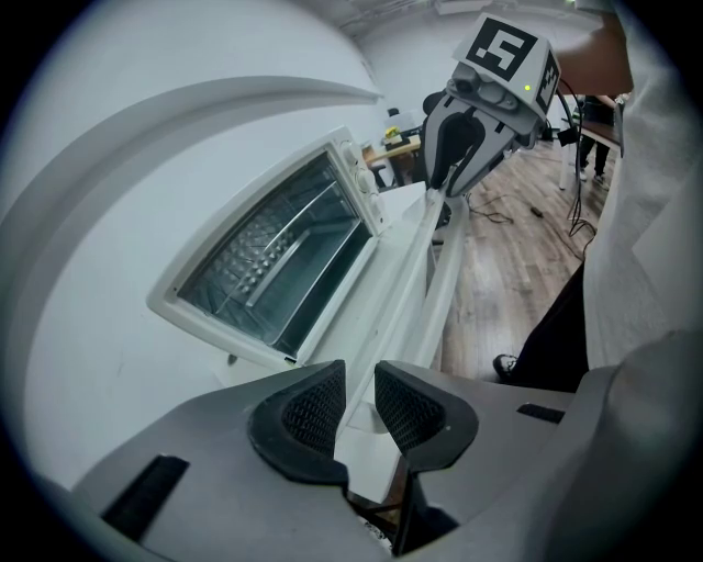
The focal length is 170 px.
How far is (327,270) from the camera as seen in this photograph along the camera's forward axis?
32.2cm

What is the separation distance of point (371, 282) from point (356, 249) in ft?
0.284

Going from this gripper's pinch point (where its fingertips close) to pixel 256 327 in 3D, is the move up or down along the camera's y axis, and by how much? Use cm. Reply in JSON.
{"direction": "down", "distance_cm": 3.4}

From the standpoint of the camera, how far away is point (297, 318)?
0.281 metres

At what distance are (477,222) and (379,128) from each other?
2.025 metres

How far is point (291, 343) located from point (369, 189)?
0.344m

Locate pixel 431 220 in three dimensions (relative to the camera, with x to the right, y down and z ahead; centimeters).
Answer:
(7.8, -6.2, 15.8)

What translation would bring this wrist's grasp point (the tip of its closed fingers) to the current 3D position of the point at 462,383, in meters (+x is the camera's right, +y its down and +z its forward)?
(0.038, -0.009, -0.053)

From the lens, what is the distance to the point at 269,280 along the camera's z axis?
1.332ft

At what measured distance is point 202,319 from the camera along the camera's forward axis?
6.03 inches

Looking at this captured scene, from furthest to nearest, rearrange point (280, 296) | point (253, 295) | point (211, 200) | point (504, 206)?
point (504, 206)
point (253, 295)
point (280, 296)
point (211, 200)

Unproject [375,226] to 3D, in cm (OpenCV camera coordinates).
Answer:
(4.6, -12.5, 37.8)

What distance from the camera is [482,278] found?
37.85 inches

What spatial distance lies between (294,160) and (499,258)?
1.354 meters

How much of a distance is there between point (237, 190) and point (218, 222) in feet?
0.156

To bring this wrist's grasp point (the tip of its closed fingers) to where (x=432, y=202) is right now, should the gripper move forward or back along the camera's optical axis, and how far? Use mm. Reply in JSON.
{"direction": "forward", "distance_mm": 65}

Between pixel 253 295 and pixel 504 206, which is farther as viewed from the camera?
pixel 504 206

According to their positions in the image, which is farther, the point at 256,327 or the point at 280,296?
the point at 280,296

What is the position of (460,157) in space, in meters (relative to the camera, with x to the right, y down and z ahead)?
(0.135, -0.158, 0.164)

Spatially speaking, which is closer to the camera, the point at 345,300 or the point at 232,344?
the point at 232,344

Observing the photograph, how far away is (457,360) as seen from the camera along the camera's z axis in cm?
76.8

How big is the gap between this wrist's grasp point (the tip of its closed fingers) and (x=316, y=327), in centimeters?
21.0

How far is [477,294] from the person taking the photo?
0.923 metres

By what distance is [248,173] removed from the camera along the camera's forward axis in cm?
16.9

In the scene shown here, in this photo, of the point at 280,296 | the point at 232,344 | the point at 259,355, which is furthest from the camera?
the point at 280,296

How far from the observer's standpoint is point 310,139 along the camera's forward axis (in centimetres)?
22.4

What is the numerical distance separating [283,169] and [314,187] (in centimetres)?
15.1
